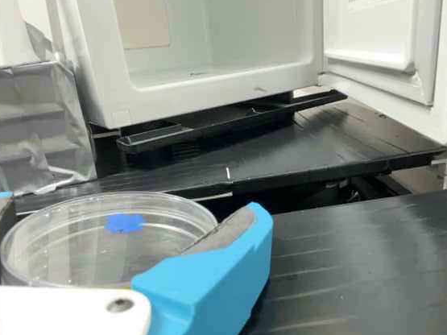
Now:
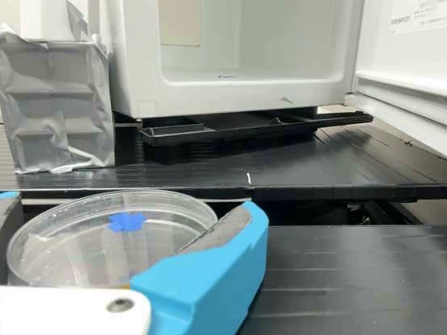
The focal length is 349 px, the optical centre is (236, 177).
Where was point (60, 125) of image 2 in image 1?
[37, 146]
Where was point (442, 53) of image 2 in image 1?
[395, 27]
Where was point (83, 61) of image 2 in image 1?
[49, 81]
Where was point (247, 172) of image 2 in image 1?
[226, 167]
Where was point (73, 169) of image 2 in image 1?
[57, 187]
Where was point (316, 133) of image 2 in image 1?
[293, 117]
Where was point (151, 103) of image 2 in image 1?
[125, 112]
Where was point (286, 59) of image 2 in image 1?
[256, 47]
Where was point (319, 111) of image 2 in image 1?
[295, 95]
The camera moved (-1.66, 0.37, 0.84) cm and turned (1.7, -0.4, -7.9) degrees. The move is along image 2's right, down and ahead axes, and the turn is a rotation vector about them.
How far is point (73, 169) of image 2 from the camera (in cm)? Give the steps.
In image 1: (57, 187)
Lens distortion: small
Without the rotation = (57, 187) rotated by (-1.7, 0.4, 7.9) degrees = (60, 173)
Parallax in x = 60 - 73 = -13 px
Pixels from centre = 60 - 236 = -176 px
Depth = (focal length * move right - pixels from centre * move ahead) / parallax = (349 * (-1.66) - (-176) * 0.84) / (-13) = (-579.34 - (-147.84)) / (-13) = -431.5 / (-13) = 33.2 cm
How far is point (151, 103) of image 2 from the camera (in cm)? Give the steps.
In image 1: (125, 112)
Lens distortion: small
Without the rotation = (125, 112) rotated by (-1.7, 0.4, 7.9) degrees = (137, 108)
Parallax in x = 137 - 151 = -14 px
Pixels from centre = 137 - 236 = -99 px
Depth = (focal length * move right - pixels from centre * move ahead) / parallax = (349 * (-1.66) - (-99) * 0.84) / (-14) = (-579.34 - (-83.16)) / (-14) = -496.18 / (-14) = 35.4 cm
